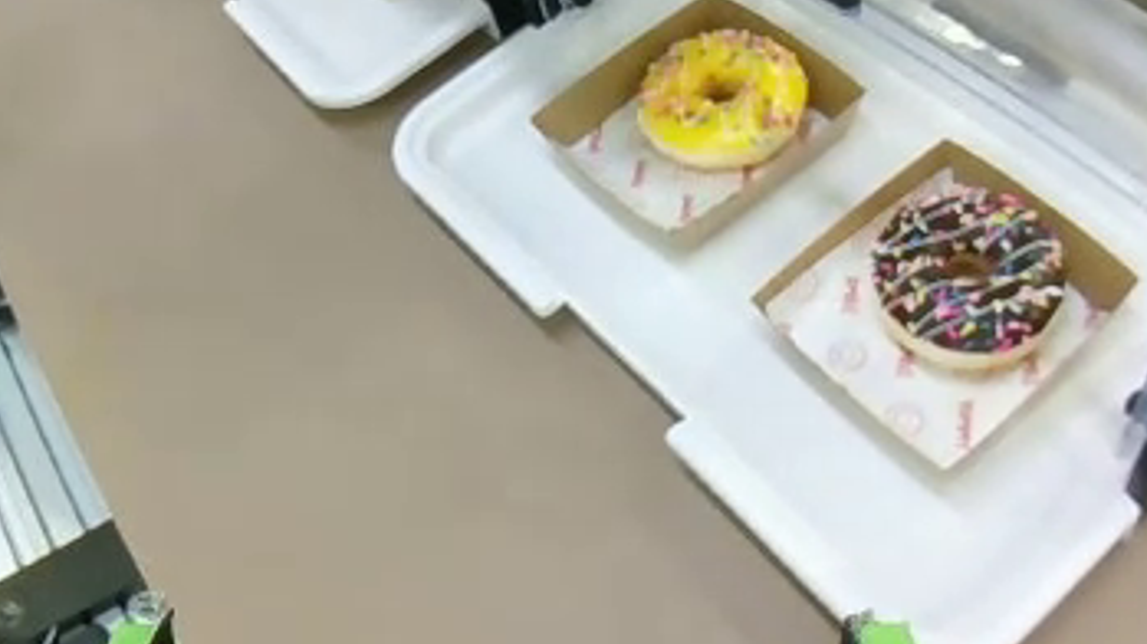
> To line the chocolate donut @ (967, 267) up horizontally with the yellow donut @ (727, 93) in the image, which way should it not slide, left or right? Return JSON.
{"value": "right"}
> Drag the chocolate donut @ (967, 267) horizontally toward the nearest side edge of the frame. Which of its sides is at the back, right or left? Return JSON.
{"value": "left"}
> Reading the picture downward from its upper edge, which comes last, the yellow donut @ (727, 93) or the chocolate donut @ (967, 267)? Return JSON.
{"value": "the chocolate donut"}
